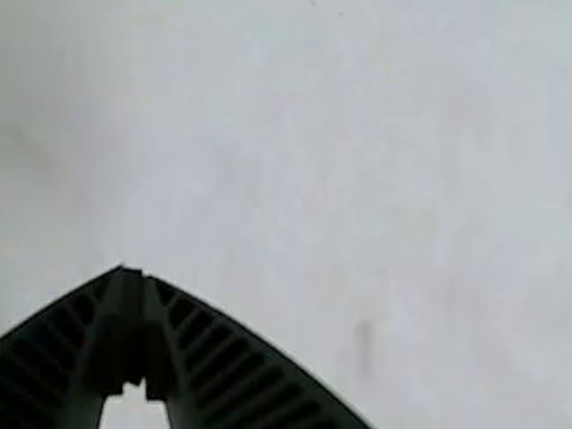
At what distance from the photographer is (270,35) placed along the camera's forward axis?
6.07 inches

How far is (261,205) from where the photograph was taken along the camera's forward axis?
0.514ft

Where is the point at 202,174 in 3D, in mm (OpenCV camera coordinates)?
(-16, -8, 153)

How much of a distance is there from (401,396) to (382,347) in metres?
0.011

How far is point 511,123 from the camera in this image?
168 mm

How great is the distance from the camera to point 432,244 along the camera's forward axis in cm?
16.6

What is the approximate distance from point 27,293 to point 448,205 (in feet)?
0.282

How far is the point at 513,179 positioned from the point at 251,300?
0.059 m

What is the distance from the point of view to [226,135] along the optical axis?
0.154 meters

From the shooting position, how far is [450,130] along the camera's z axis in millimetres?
165

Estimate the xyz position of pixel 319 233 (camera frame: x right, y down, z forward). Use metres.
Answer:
(0.007, 0.004, 0.160)

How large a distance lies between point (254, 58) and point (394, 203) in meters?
0.041

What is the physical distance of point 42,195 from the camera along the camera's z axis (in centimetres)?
14.6

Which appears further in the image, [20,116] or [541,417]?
[541,417]

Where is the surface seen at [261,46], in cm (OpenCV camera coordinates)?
(-0.5, -3.3, 15.4)

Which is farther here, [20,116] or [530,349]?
[530,349]

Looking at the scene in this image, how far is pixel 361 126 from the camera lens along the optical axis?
0.160 metres

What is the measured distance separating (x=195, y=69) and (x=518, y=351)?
0.088 meters

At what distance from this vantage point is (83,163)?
0.147 metres

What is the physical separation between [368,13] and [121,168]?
5.8cm
